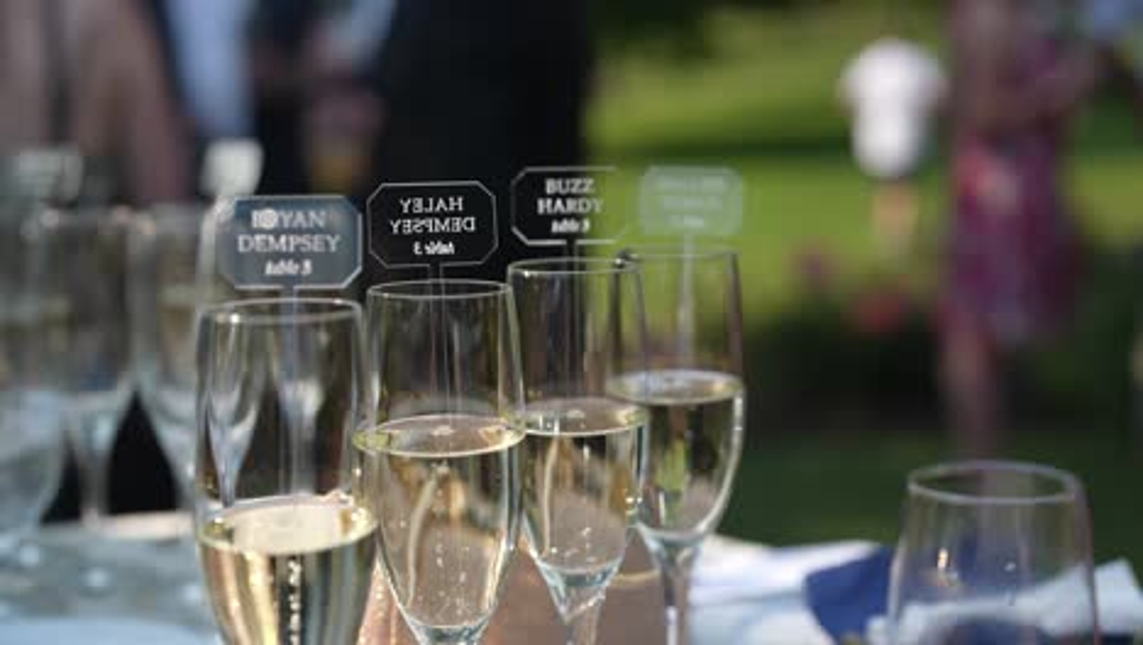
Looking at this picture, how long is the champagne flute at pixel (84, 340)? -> 21 cm
